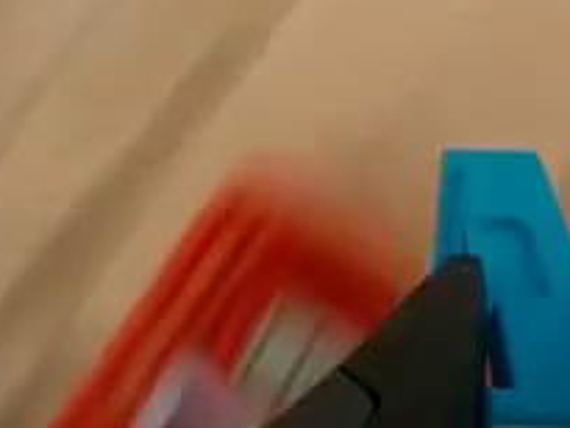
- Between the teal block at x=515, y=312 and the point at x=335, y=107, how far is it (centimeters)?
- The distance is about 18.3 cm.
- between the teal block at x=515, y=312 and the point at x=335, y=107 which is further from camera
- That's the point at x=335, y=107.
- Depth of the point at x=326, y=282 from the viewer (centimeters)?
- It's roughly 27.5 cm from the lens.
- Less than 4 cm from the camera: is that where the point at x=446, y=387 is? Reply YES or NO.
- NO.
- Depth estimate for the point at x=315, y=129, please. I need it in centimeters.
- I'd estimate 27.5 cm.
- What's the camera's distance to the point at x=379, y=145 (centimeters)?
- The camera is 27.2 cm from the point at x=379, y=145.
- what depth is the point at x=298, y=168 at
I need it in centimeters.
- 27.8 cm or so.
